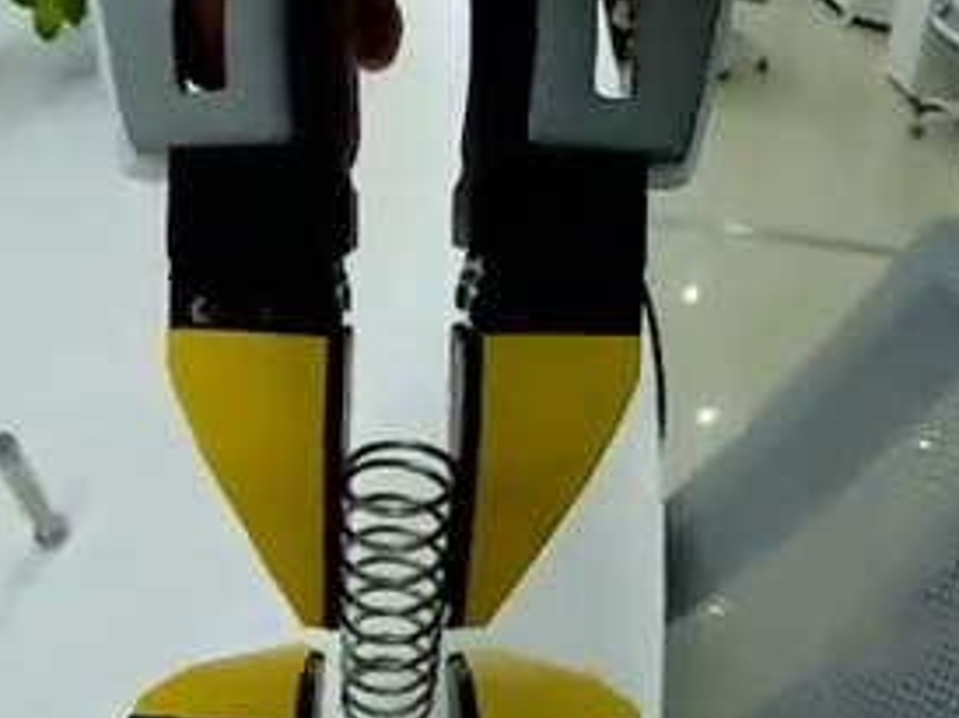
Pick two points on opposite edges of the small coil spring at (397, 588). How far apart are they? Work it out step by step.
Physical size ≈ 1.4 cm
Endpoints: (345, 587), (443, 589)
Size in pixels = √((443 − 345)² + (589 − 587)²) = 98 px
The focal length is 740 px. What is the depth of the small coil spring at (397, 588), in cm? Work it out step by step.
Depth = focal length × physical size / size in pixels = 740 × 1.4 / 98 = 10.6 cm
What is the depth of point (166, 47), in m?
0.08
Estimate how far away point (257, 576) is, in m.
0.27
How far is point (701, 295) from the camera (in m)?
1.71
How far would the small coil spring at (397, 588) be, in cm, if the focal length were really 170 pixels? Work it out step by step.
Depth = focal length × physical size / size in pixels = 170 × 1.4 / 98 = 2.4 cm
